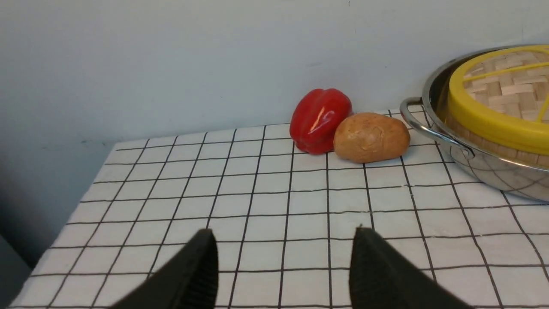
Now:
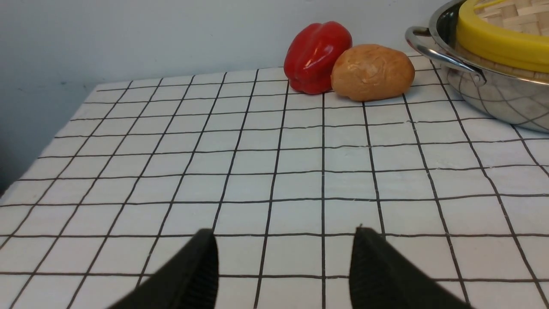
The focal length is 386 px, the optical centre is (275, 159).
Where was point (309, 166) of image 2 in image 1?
[315, 232]
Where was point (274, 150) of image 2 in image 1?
[283, 215]
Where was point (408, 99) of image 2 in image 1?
[405, 161]
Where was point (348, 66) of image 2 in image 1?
[349, 135]
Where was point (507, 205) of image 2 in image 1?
[496, 276]
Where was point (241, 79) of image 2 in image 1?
[250, 137]
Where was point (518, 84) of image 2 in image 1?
[503, 162]
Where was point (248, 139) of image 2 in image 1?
[258, 204]
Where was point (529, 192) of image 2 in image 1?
[515, 262]
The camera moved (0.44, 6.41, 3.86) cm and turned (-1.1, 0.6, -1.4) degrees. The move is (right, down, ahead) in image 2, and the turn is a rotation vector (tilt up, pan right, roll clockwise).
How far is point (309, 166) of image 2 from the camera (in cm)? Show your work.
In image 1: (315, 232)
Lens distortion: small
With the camera's turn undone = (315, 232) rotated by (1.1, -0.6, 1.4) degrees = (309, 225)
Parallax in y = 225 - 166 = 59 px
Pixels from centre = 225 - 159 = 66 px
Depth = (focal length * move down - pixels from centre * move ahead) / parallax = (386 * 6.41 - 66 * 3.86) / 59 = (2474.26 - 254.76) / 59 = 2219.5 / 59 = 37.6 cm
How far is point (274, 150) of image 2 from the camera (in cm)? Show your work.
In image 1: (283, 215)
Lens distortion: small
With the camera's turn undone = (283, 215) rotated by (1.1, -0.6, 1.4) degrees = (278, 208)
Parallax in y = 208 - 150 = 58 px
Pixels from centre = 208 - 159 = 49 px
Depth = (focal length * move down - pixels from centre * move ahead) / parallax = (386 * 6.41 - 49 * 3.86) / 58 = (2474.26 - 189.14) / 58 = 2285.12 / 58 = 39.4 cm
